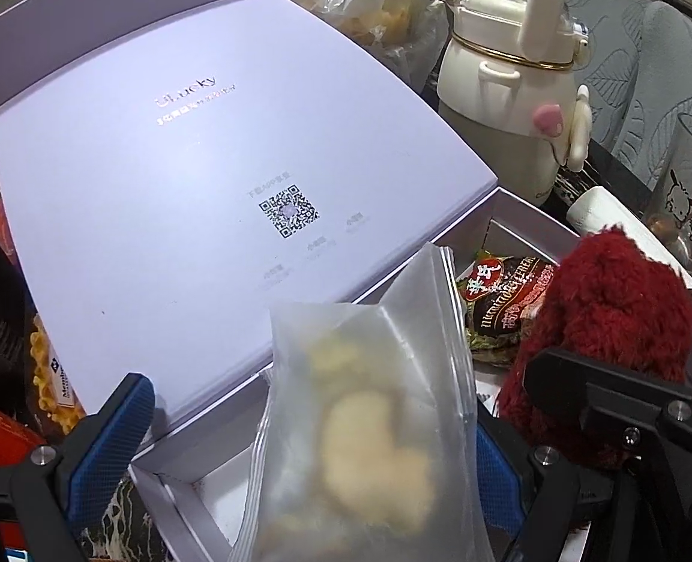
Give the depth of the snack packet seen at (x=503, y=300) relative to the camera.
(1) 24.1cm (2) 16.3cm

2

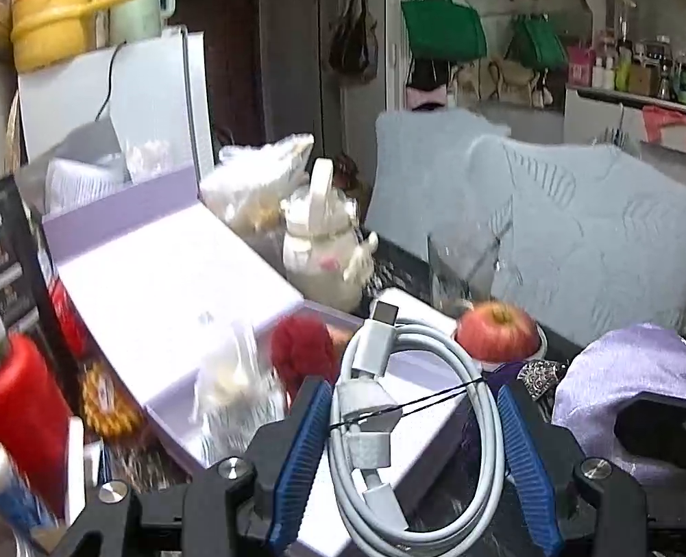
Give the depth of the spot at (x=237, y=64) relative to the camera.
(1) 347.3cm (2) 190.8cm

1

